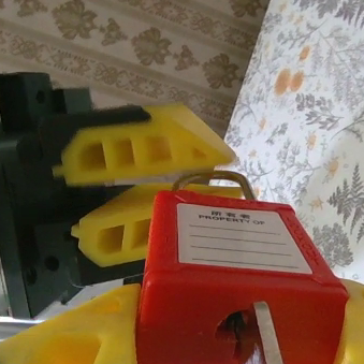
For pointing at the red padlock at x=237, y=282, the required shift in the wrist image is up.
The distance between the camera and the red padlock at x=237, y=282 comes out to 7cm.
